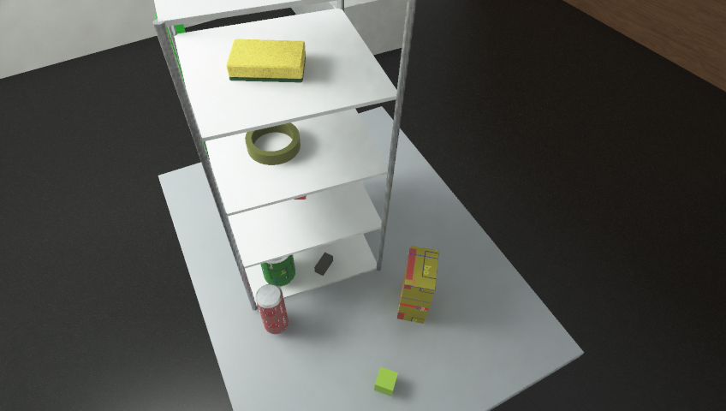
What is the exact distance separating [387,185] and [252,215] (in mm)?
308

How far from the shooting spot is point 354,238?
1137 mm

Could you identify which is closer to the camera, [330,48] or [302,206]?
[330,48]

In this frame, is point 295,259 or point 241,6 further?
point 295,259

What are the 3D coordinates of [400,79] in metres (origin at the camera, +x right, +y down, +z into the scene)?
(0.054, -0.185, 0.662)

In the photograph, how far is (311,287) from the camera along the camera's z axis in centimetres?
104.8

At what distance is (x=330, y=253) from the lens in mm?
1106

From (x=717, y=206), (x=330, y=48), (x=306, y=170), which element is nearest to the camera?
(x=330, y=48)

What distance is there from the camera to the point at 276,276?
1006mm

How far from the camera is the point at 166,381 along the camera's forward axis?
1.70m

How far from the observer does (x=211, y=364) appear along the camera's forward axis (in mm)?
1750

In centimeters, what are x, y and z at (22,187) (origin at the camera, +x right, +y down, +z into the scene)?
(-169.9, -9.2, 225.9)

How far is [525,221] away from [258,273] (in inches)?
62.15

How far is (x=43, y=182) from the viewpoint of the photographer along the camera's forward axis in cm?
228.1

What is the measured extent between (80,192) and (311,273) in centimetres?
175.9

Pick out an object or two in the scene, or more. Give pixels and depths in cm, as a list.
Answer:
- can [272,308]: 88.4 cm
- box [418,284]: 89.0 cm
- block [324,264]: 106.3 cm

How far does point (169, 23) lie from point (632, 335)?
2069mm

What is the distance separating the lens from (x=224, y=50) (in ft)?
2.45
